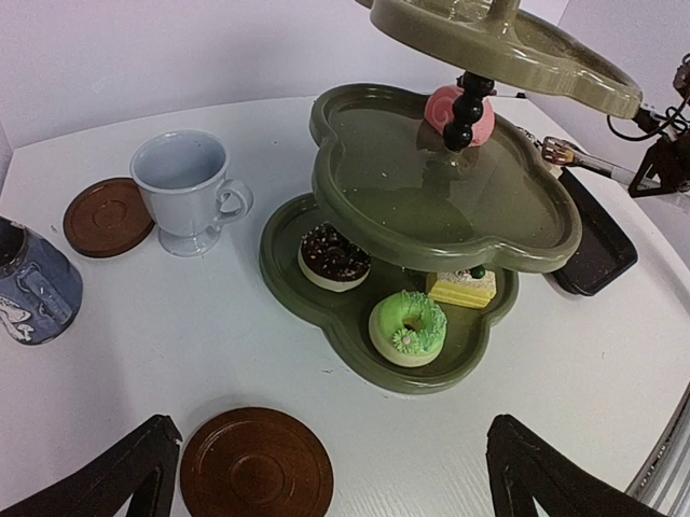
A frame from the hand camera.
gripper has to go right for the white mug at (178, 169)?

nope

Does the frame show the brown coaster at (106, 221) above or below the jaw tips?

above

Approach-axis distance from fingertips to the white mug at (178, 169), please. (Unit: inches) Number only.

10.2

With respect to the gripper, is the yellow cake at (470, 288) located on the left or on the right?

right

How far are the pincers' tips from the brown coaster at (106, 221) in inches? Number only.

13.9

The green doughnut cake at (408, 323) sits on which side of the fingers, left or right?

right

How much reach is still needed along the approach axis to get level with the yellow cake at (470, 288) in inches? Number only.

8.9

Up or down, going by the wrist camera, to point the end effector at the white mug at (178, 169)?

up

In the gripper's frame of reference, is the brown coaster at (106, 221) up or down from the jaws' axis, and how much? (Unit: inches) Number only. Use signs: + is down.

1.0

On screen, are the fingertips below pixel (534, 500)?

nope

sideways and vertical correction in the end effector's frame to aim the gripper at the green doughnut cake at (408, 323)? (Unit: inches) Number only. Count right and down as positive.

(2.6, 4.1)

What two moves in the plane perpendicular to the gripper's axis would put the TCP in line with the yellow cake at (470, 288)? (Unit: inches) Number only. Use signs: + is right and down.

(5.2, 3.4)

